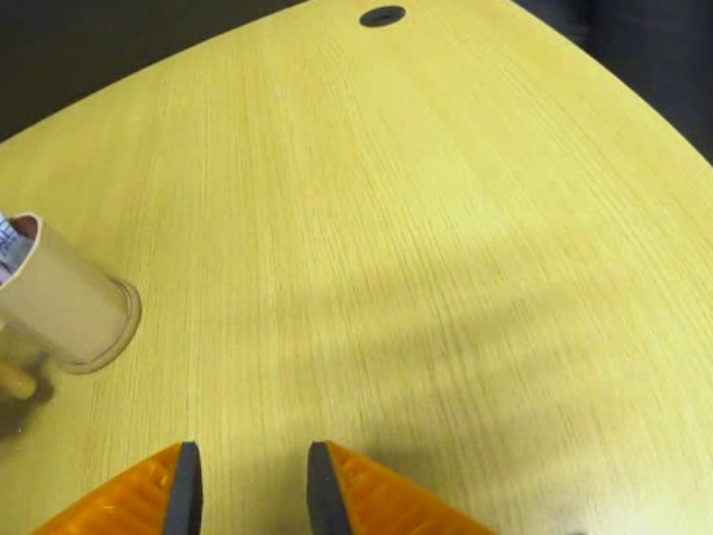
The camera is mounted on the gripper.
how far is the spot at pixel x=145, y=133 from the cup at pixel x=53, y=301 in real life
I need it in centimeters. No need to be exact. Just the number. 31
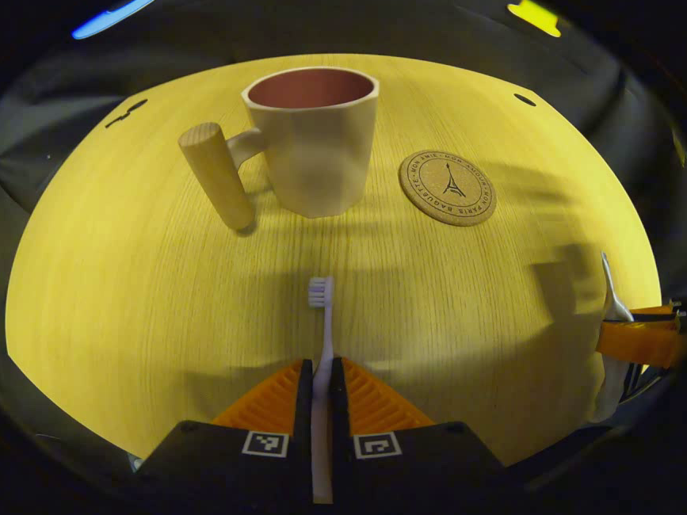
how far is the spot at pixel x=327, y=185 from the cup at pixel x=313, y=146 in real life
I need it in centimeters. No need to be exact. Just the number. 4
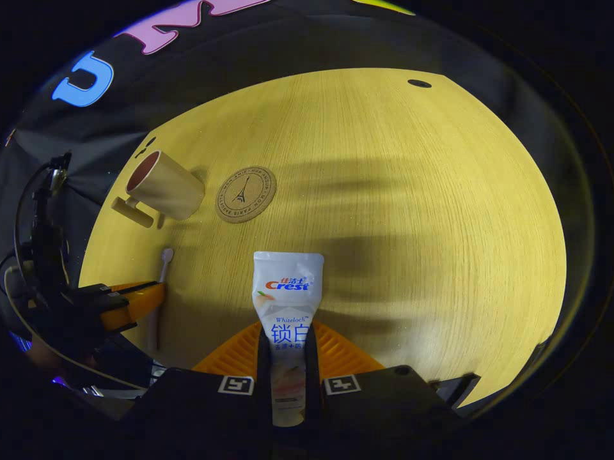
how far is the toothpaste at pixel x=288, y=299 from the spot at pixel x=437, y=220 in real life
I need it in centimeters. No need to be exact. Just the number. 17
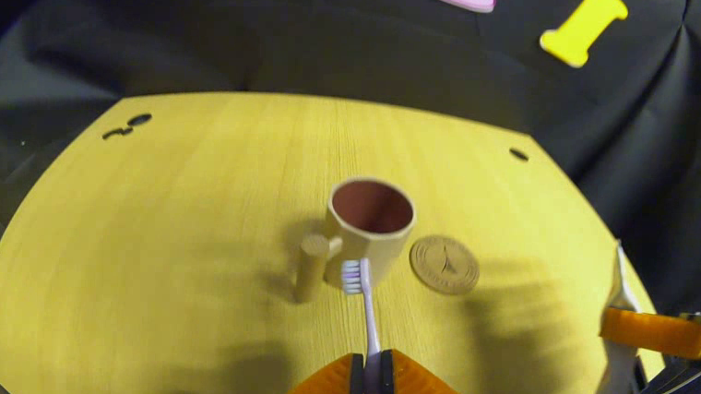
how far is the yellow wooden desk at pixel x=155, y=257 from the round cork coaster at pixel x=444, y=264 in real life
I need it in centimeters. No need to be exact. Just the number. 33
